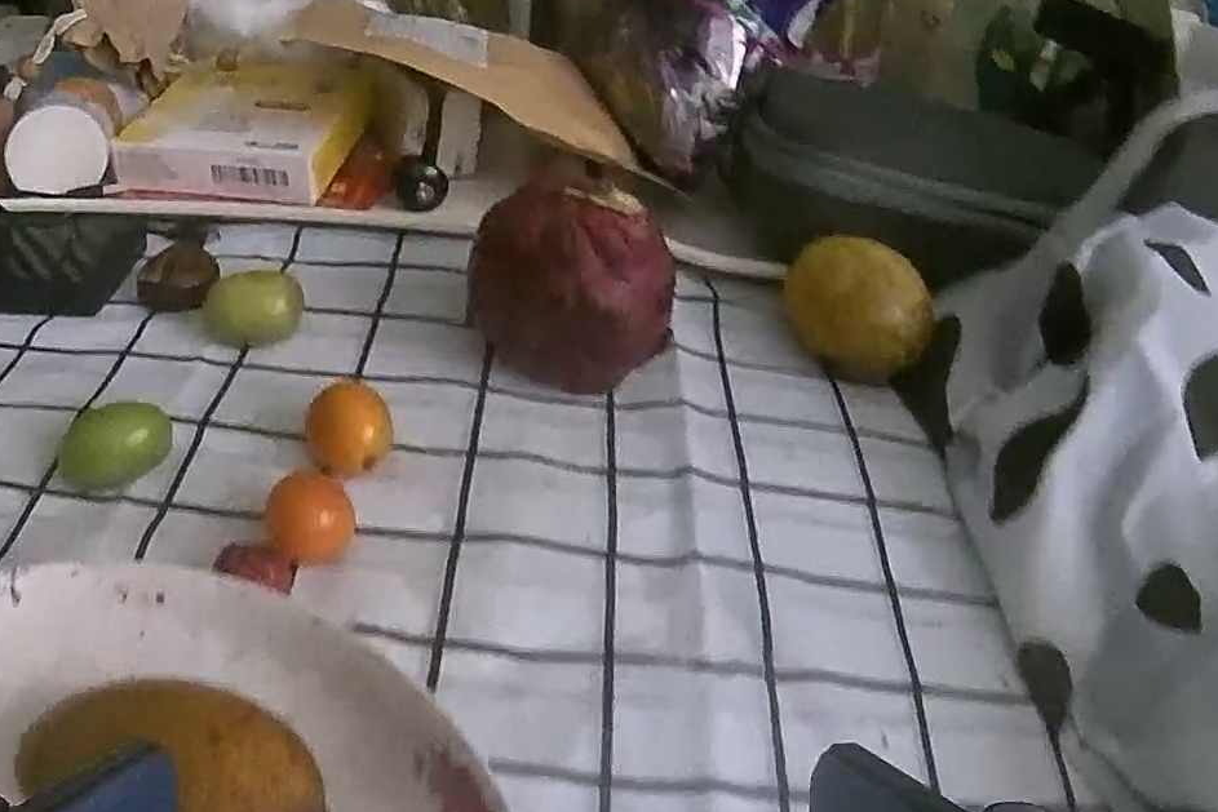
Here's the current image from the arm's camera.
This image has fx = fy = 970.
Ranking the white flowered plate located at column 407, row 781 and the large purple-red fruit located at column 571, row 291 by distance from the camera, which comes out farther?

large purple-red fruit

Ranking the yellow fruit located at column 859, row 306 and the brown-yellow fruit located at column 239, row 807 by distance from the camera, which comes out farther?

yellow fruit

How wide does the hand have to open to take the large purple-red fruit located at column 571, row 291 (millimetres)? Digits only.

73

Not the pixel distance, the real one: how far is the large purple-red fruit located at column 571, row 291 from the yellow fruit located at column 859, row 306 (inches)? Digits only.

4.8

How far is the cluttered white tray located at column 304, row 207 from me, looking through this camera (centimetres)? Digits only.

41.1

